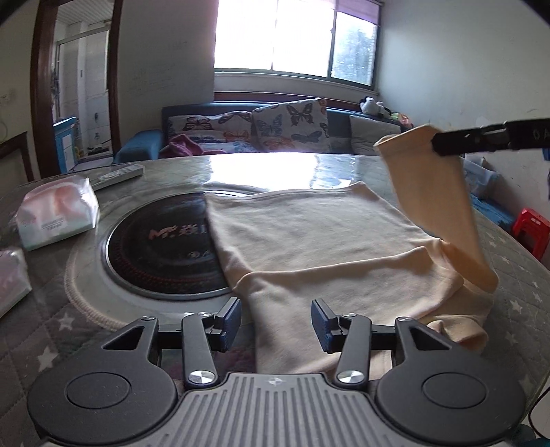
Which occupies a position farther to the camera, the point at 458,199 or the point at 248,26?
the point at 248,26

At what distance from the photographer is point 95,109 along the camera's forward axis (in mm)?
2910

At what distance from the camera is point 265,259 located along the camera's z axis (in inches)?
10.68

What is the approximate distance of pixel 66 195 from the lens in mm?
250

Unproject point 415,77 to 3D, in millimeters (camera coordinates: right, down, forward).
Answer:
(1517, -1787, 2079)

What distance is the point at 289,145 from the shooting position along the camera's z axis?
6.040 feet

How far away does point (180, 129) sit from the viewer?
1.585 meters

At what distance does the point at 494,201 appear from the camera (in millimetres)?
1537

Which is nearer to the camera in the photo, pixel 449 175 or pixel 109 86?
pixel 449 175

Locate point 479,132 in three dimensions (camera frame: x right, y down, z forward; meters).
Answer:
(0.146, -0.078, 0.129)

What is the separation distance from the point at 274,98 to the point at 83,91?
320.9cm

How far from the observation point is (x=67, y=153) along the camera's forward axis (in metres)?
2.182

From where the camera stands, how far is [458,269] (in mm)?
245

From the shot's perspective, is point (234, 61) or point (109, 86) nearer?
point (109, 86)

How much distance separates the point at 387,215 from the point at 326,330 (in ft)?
1.049

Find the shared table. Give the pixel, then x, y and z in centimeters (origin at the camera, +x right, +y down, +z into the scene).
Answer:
(343, 165), at (16.5, -18.8, 60.2)

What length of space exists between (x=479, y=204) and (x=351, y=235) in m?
1.790

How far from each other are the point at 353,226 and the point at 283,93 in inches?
92.28
